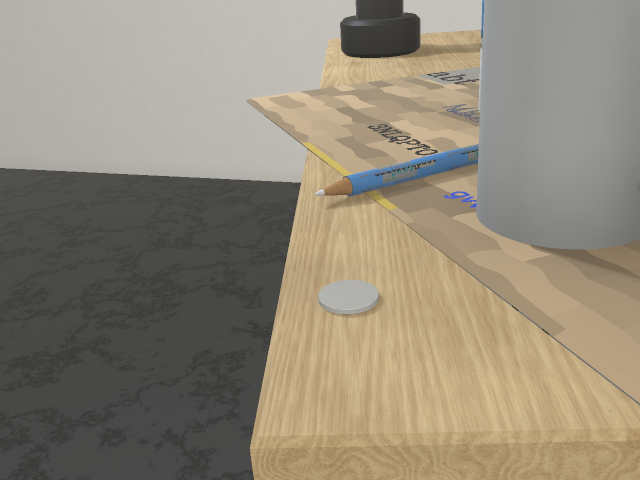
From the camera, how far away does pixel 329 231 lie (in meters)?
0.270

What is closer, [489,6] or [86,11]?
[489,6]

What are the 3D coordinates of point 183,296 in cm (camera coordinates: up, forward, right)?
(-18.7, 218.0, -45.3)

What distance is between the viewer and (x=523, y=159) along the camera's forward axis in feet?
0.773

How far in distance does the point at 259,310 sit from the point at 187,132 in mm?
1450

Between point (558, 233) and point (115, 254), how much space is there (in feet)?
8.016

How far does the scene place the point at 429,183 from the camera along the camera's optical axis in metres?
0.313

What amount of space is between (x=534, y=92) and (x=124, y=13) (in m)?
3.165

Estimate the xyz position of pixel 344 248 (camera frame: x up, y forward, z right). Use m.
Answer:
(-0.003, 0.254, 0.009)

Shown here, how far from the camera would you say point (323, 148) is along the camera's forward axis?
14.84 inches

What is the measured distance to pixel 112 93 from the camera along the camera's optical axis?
3259 millimetres

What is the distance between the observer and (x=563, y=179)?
0.756 ft

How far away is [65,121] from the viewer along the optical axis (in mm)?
3417

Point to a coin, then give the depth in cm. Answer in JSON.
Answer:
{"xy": [348, 297], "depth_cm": 21.5}

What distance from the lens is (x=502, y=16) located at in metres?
0.226

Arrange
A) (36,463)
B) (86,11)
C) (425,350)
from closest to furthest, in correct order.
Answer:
(425,350) → (36,463) → (86,11)

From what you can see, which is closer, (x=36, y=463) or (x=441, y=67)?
(x=441, y=67)

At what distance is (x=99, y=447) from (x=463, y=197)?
145.9cm
